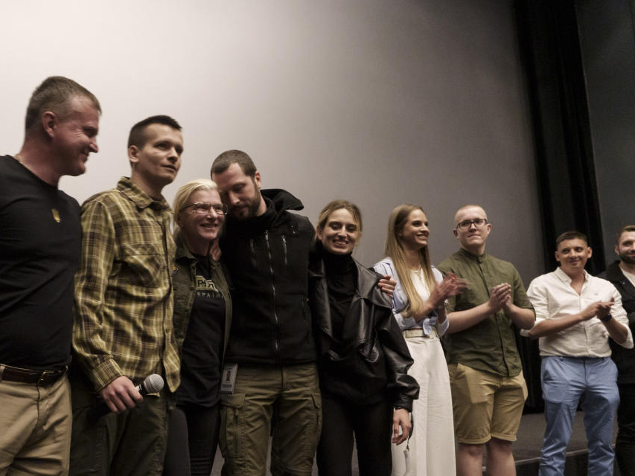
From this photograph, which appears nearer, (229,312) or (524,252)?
(229,312)

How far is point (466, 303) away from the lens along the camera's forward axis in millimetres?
2906

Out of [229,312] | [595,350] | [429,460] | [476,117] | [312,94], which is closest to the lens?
[229,312]

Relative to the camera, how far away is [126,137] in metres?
3.91

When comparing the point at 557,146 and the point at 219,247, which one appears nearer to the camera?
the point at 219,247

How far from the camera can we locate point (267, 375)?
1.98m

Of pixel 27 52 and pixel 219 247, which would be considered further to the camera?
pixel 27 52

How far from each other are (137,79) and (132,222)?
2655 millimetres

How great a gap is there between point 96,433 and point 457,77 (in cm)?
510

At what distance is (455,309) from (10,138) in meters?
2.64

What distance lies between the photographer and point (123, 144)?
155 inches

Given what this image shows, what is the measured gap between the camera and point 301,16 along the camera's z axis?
4898 millimetres

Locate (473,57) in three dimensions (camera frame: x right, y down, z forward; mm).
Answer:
(1487, -1726, 6010)

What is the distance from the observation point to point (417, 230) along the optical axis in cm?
271

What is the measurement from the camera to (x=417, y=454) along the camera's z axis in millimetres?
2339

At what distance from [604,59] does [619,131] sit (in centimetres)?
78

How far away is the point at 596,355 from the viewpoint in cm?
315

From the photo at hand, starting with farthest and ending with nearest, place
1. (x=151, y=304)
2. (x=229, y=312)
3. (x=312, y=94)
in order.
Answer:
(x=312, y=94) > (x=229, y=312) > (x=151, y=304)

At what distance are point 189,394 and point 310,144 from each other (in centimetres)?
320

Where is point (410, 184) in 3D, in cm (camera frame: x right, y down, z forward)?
(79, -45, 532)

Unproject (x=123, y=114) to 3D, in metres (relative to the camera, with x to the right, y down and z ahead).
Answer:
(-1.23, -0.78, 3.97)

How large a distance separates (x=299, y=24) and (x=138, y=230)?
361cm

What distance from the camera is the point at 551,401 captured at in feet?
10.3
